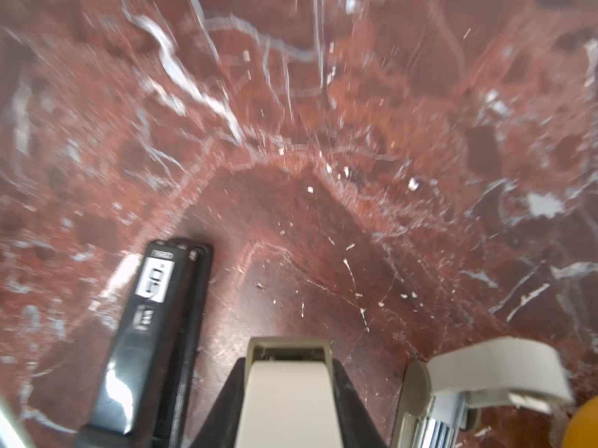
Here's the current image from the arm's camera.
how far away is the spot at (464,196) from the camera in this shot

165 millimeters

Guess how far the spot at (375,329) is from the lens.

159 millimeters

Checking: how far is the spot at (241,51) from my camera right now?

175 millimeters

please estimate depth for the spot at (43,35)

178 millimeters

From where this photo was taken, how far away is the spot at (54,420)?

156 millimeters

